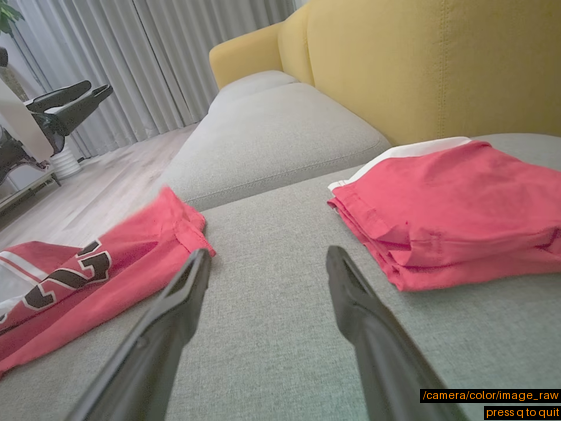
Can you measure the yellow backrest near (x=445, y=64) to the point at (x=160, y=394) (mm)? 582 mm
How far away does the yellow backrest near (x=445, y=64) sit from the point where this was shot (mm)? 484 mm
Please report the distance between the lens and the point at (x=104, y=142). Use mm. 3476 mm
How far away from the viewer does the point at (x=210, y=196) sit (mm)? 567 mm
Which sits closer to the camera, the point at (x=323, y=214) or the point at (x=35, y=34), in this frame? the point at (x=323, y=214)
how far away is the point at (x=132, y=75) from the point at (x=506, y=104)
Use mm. 3638 mm
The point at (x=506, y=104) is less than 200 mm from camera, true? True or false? false
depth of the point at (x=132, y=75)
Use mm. 3214 mm
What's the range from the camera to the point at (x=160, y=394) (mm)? 62 mm
